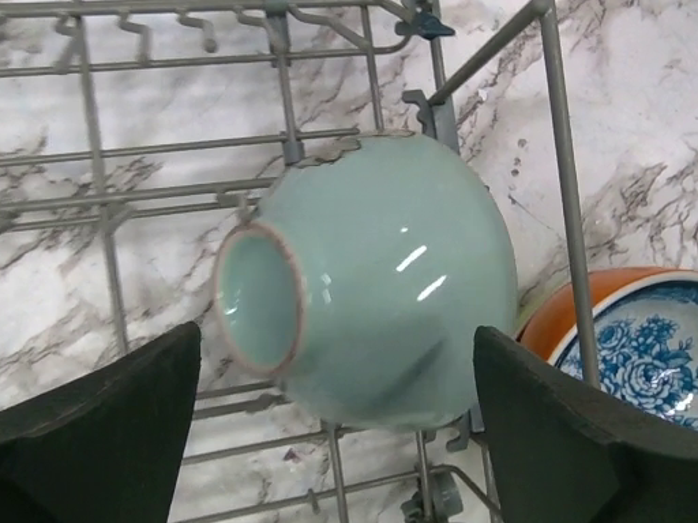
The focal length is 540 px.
hmm, the blue-patterned white bowl at (690, 353)... left of my hand or right? Tell me briefly.

Right.

how far left or right do the fingers have to go to be in line with the orange bowl at (544, 333)
Roughly is fine. Tell me briefly.

For the orange bowl at (544, 333): 4 inches right.

Going 0.99 inches along the direction the fingers point: short of the orange bowl at (544, 333) still? True or false?

true

How far forward along the approach axis does the blue-patterned white bowl at (690, 353) sit relative to the gripper's fingertips? Roughly is fine. Tell me briefly.

2 inches ahead.

